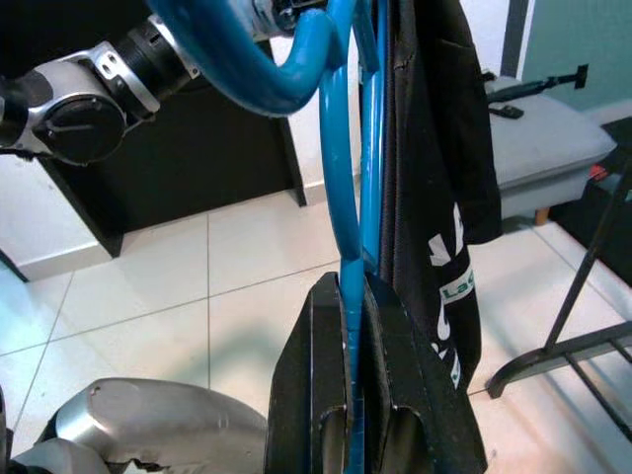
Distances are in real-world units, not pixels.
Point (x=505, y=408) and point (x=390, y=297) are 969 millimetres apart.
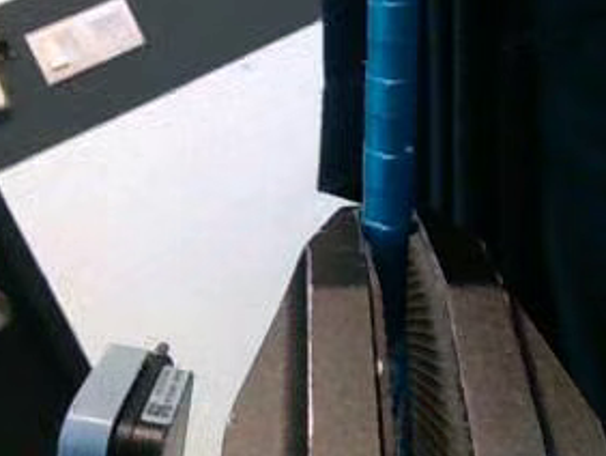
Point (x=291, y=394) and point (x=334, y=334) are 8 millimetres apart.
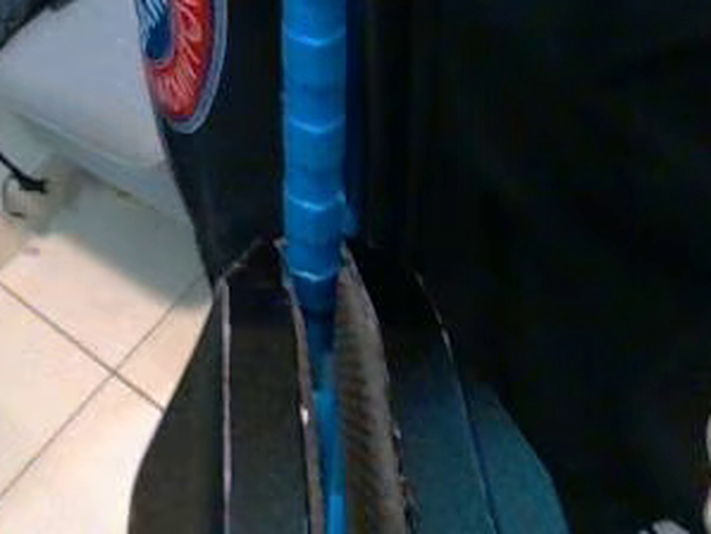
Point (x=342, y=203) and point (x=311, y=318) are 12 millimetres apart.
